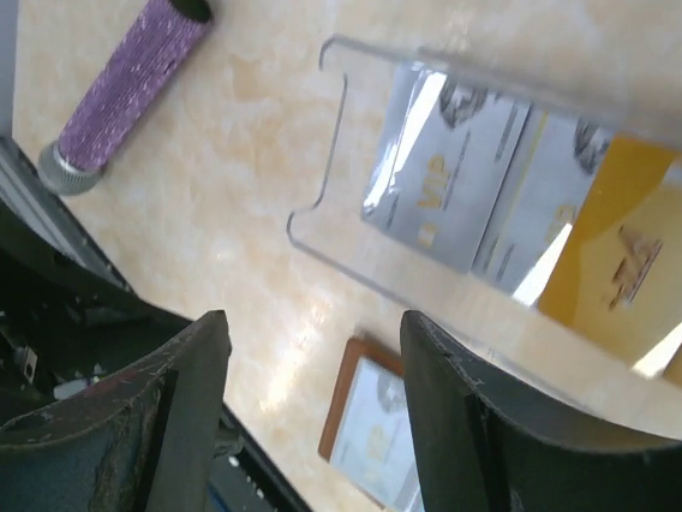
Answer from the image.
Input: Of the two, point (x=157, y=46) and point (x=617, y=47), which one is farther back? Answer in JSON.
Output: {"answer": "point (x=157, y=46)"}
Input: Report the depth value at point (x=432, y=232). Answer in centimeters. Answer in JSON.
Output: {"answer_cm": 26.2}
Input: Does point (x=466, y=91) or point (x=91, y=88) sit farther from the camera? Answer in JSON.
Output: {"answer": "point (x=91, y=88)"}
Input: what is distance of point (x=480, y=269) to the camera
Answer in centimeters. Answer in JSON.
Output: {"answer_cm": 24.9}
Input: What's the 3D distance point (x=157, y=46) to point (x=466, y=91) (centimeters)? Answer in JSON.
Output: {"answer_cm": 20.8}
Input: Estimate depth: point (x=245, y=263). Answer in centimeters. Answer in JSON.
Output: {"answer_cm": 37.0}
